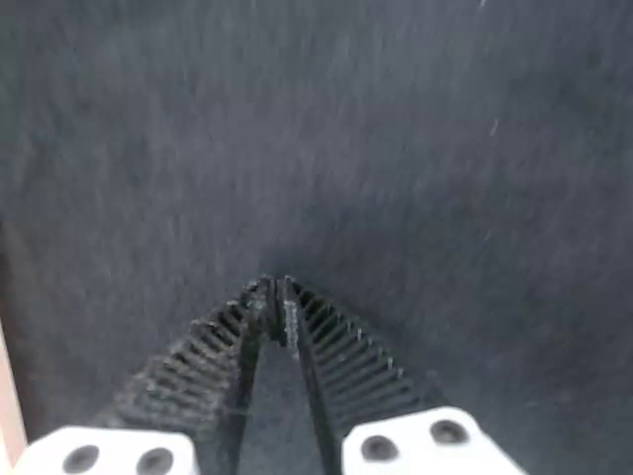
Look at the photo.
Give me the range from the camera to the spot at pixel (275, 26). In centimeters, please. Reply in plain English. Close to 11.9 cm.
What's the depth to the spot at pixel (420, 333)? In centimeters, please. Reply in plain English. I'd say 13.5 cm.
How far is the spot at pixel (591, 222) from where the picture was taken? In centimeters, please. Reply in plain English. 12.9 cm from the camera.
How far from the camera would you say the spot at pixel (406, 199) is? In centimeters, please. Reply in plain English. Approximately 12.8 cm.
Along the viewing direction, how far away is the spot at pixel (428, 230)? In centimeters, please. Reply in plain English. Its depth is about 13.0 cm.
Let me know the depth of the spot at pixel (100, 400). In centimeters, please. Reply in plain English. Depth: 13.9 cm.
